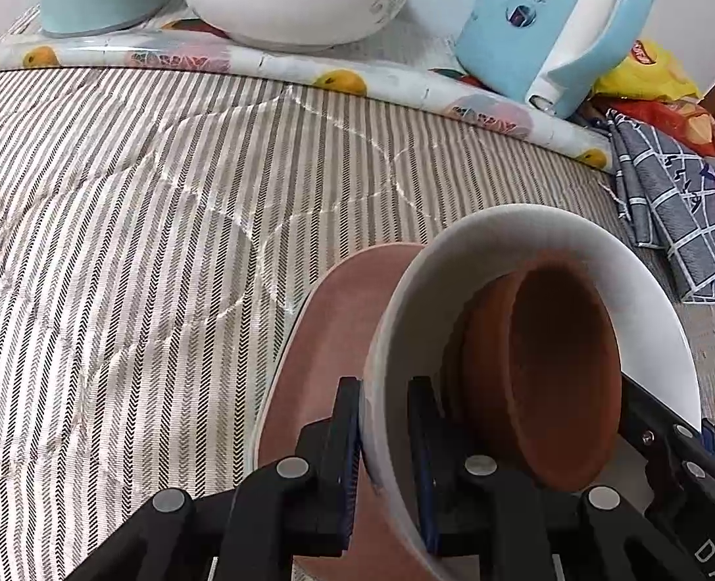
From the camera's point of view, which is nearer: the blue electric kettle at x=561, y=20 or the pink plate at x=324, y=355?
A. the blue electric kettle
B. the pink plate
=> B.
Any idea how far the pink plate at x=324, y=355 is from the brown clay bowl at x=548, y=375?
A. 13 centimeters
B. 8 centimeters
C. 20 centimeters
=> B.
Compared with the fruit-print mat at x=258, y=59, is the brown clay bowl at x=548, y=375 farther from the camera?
A. No
B. Yes
=> A.
How far does the white bowl at x=528, y=237 lie from the point of view of this shot?
A. 12 centimeters
B. 23 centimeters
=> A.
the depth at the spot at pixel x=402, y=504?
A. 13 centimeters
B. 8 centimeters
=> B.
Can you measure the spot at pixel x=280, y=125 to the white bowl at x=528, y=237?
A. 29 centimeters
B. 8 centimeters
C. 19 centimeters
D. 12 centimeters
=> C.
Camera-to-spot at pixel x=373, y=383 range?
A. 8 centimeters
B. 4 centimeters
=> A.
